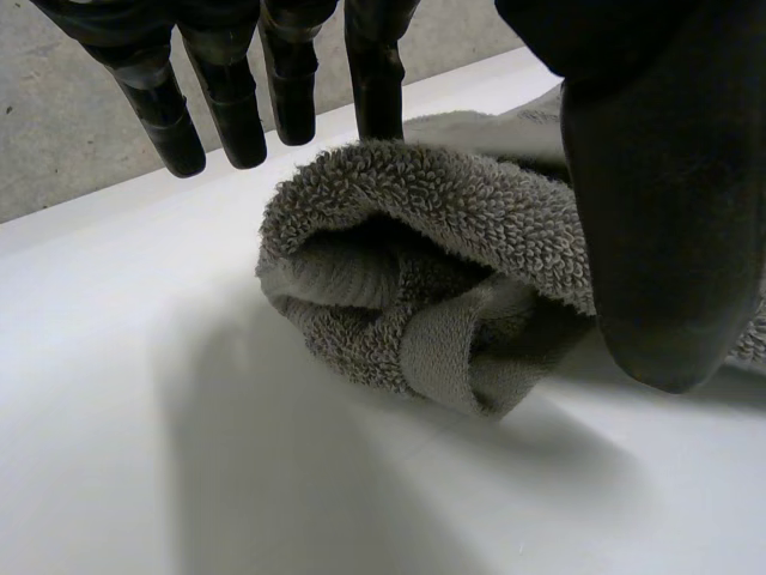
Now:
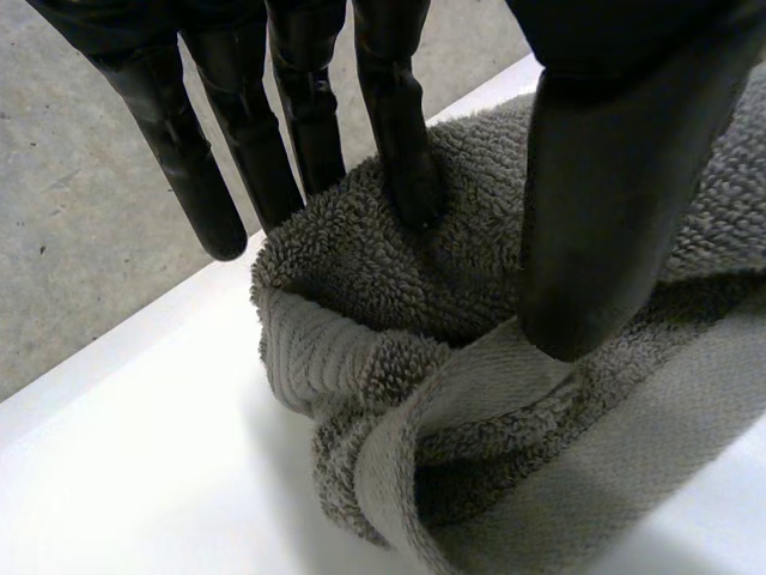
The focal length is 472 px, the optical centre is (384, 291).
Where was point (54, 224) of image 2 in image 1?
[25, 89]
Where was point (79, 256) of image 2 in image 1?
[45, 126]
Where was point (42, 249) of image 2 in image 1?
[8, 110]
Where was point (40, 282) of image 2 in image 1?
[0, 140]
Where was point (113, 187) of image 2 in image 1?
[90, 69]
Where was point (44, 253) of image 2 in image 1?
[10, 114]
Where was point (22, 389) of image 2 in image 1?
out of view
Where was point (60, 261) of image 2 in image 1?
[24, 126]
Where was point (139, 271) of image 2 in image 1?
[100, 155]
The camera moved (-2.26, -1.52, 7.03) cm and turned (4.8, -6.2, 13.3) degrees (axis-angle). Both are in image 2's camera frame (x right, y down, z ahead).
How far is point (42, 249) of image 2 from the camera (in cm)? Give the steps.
In image 1: (8, 110)
Lens distortion: small
With the camera's turn undone = (8, 110) rotated by (-4.8, 6.2, -13.3) degrees = (68, 242)
Parallax in x = 68 - 42 = 26 px
Pixels from centre = 68 - 384 = -316 px
Depth = (focal length * move right - pixels from centre * move ahead) / parallax = (472 * (-2.26) - (-316) * 7.03) / 26 = (-1066.72 - (-2221.48)) / 26 = 1154.76 / 26 = 44.4 cm
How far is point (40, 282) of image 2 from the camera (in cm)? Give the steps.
In image 1: (0, 140)
Lens distortion: small
With the camera's turn undone = (0, 140) rotated by (-4.8, 6.2, -13.3) degrees = (66, 270)
Parallax in x = 66 - 40 = 26 px
Pixels from centre = 66 - 384 = -318 px
Depth = (focal length * move right - pixels from centre * move ahead) / parallax = (472 * (-2.26) - (-318) * 7.03) / 26 = (-1066.72 - (-2235.54)) / 26 = 1168.82 / 26 = 45.0 cm
